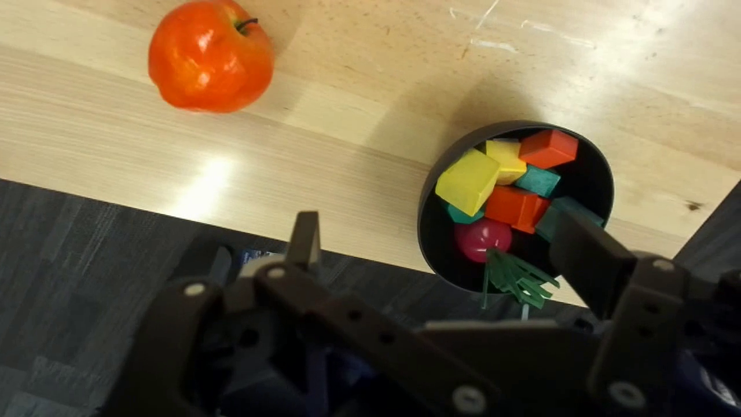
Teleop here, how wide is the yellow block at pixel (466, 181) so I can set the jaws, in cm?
4.2 centimetres
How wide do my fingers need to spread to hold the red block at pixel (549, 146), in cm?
4.5 centimetres
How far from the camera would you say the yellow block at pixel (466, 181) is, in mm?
352 millimetres
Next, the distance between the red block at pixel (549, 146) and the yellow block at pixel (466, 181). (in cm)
7.0 centimetres
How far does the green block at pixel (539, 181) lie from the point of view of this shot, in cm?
39.1 centimetres
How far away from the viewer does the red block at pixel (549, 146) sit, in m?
0.343 metres
